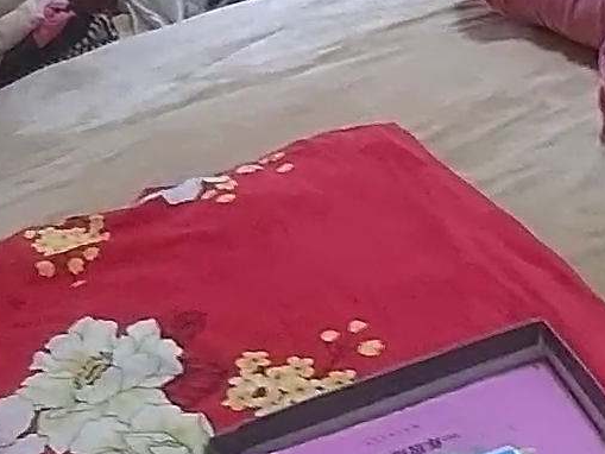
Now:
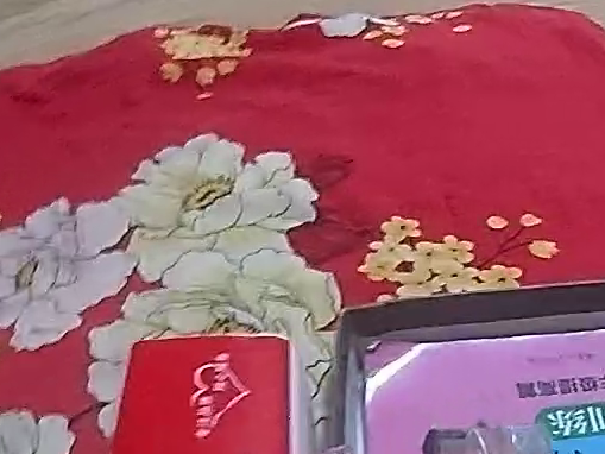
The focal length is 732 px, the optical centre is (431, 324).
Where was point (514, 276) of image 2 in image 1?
[348, 377]
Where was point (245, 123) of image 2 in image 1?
[113, 300]
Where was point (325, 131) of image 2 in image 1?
[179, 291]
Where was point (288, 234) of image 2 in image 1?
[163, 389]
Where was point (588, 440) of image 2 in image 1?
out of view
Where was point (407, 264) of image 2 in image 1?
[261, 390]
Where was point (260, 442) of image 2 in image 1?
out of view
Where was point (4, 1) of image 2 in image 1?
out of view
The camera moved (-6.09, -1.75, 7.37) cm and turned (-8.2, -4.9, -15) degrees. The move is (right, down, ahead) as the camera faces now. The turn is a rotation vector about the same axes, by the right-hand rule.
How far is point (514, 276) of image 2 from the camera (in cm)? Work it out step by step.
Same point in image 1: (348, 377)
Lens distortion: small
Corrected for the turn = (348, 377) rotated by (8.2, 4.9, 15) degrees = (413, 258)
Parallax in x = 413 - 514 = -101 px
Pixels from centre = 413 - 431 = -18 px
Depth = (focal length * move right - pixels from centre * move ahead) / parallax = (732 * (-6.09) - (-18) * 7.37) / (-101) = (-4457.88 - (-132.66)) / (-101) = -4325.22 / (-101) = 42.8 cm
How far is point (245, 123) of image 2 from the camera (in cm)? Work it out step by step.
Same point in image 1: (113, 300)
Lens distortion: too large to triangulate
Estimated depth ≈ 55.8 cm
